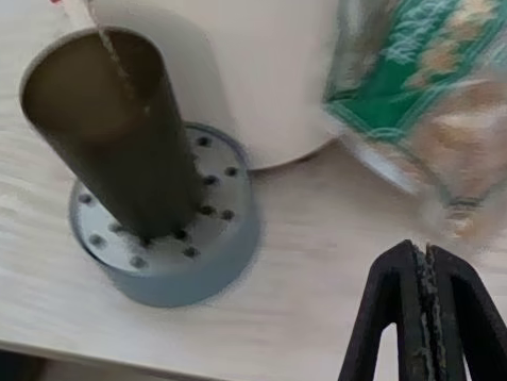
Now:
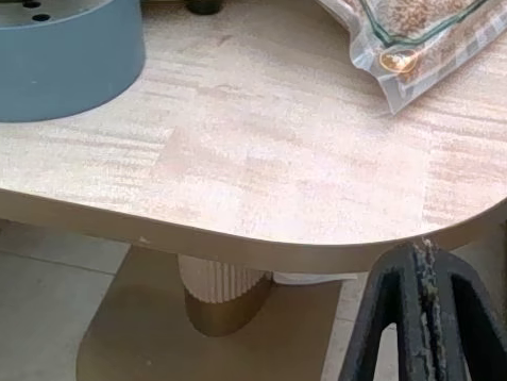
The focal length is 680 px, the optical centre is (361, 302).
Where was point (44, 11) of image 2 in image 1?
[191, 243]
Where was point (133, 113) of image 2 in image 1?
[261, 286]
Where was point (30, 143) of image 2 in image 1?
[194, 327]
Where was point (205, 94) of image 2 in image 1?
[311, 256]
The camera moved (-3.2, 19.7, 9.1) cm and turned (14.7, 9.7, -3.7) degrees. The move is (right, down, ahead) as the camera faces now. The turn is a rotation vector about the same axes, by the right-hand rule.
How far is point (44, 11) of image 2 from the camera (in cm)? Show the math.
In image 1: (191, 243)
Lens distortion: too large to triangulate
Depth by eye ≈ 31.3 cm
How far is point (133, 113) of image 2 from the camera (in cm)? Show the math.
In image 1: (261, 286)
Lens distortion: small
Corrected for the turn = (261, 286) rotated by (-14.7, -9.7, 3.7) degrees = (130, 456)
Shift in y = 456 - 113 = 343 px
Pixels from centre = 456 - 302 = 154 px
Depth = (focal length · move down - pixels from centre · move ahead) / shift = (680 · 19.7 - 154 · 9.1) / 343 = (13396 - 1401.4) / 343 = 11994.6 / 343 = 35.0 cm
